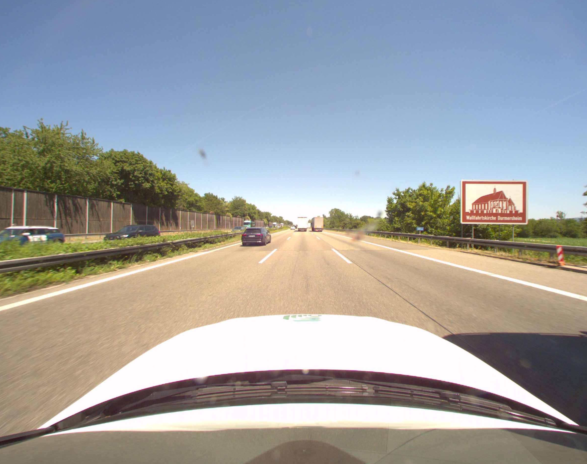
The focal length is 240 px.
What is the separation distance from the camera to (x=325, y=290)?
5670 millimetres

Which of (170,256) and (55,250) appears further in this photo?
(170,256)

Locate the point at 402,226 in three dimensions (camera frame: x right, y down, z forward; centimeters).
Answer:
(1503, -76, 3267)

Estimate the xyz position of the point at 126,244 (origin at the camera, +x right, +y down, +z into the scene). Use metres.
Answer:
(-6.82, 0.51, 10.02)

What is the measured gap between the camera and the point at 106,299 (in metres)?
5.35

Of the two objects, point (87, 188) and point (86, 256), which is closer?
point (86, 256)

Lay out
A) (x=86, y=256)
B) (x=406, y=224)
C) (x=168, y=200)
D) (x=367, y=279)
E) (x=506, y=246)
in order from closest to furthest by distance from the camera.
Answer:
(x=367, y=279)
(x=86, y=256)
(x=506, y=246)
(x=406, y=224)
(x=168, y=200)

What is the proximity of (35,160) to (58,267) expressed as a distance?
3024 cm

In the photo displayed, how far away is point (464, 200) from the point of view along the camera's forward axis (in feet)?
49.4

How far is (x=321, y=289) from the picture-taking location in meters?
5.74

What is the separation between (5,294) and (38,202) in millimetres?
29603

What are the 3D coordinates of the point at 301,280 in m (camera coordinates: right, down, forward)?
(0.23, 1.32, 6.75)

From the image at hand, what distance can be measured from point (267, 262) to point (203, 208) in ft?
216

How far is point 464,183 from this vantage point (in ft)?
49.3

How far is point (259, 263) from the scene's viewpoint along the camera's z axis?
985 centimetres

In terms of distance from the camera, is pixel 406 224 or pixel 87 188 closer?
pixel 406 224

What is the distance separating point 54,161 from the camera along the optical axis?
26992 millimetres

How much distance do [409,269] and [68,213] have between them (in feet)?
125

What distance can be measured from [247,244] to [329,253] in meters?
6.20

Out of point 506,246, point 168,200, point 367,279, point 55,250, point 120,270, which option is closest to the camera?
point 367,279

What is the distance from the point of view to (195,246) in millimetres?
17280

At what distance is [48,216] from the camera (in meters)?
27.5

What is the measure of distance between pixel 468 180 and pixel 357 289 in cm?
1421
